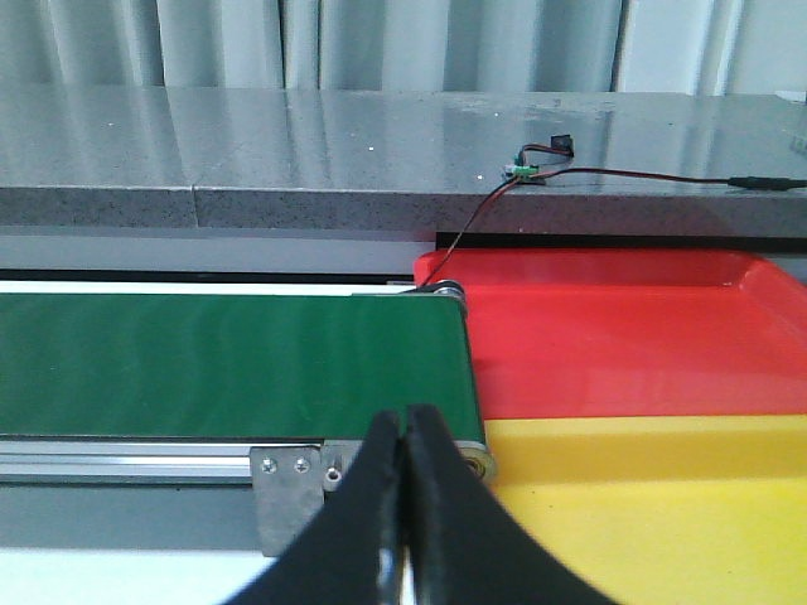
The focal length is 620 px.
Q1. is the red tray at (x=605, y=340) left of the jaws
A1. no

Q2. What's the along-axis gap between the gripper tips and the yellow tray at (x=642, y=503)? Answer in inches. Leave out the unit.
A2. 7.3

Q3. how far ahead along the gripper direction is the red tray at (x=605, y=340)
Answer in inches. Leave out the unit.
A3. 14.2

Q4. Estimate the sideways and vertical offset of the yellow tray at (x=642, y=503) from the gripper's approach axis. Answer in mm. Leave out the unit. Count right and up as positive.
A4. [+130, -162]

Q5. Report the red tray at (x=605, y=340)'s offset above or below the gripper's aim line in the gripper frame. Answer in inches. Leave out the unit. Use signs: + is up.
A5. -5.8

